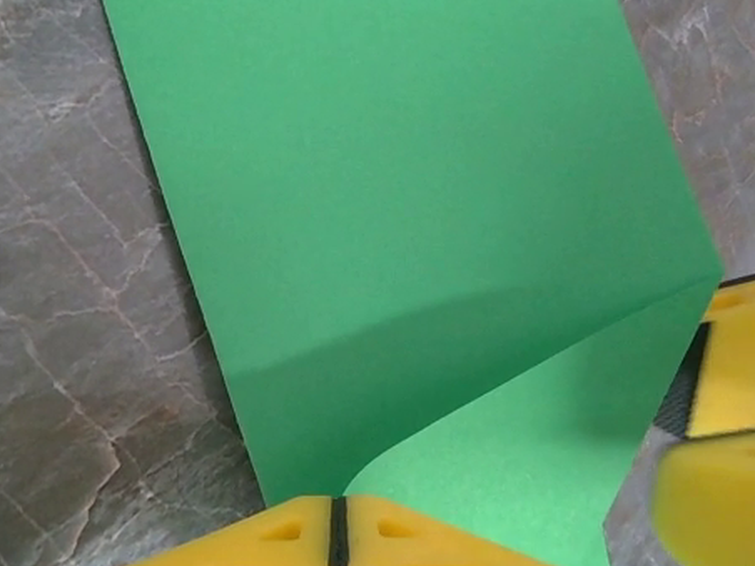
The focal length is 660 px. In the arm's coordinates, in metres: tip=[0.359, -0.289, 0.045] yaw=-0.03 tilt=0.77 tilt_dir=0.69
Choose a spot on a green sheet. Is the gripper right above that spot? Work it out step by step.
Green sheet: at (435, 216)
Going straight down, the gripper lands at: (237, 481)
Error right in the image ≈ 0.039 m
Error up in the image ≈ 0.049 m
Image right, in the arm's axes = (cos(yaw), sin(yaw)) = (cos(-0.03), sin(-0.03)) = (1.000, -0.030)
Image up, in the arm's axes = (-sin(yaw), cos(yaw)) = (0.030, 1.000)
Move = error right * image right + error up * image up = 0.039 * (1.000, -0.030) + 0.049 * (0.030, 1.000) = (0.040, 0.048) m
New position = tip + move = (0.359, -0.289) + (0.040, 0.048) = (0.399, -0.241) m
Distance to move = sqrt(0.040^2 + 0.048^2) = 0.062 m
Lined up (within 0.02 m)? 0.062 >= 0.02, so no
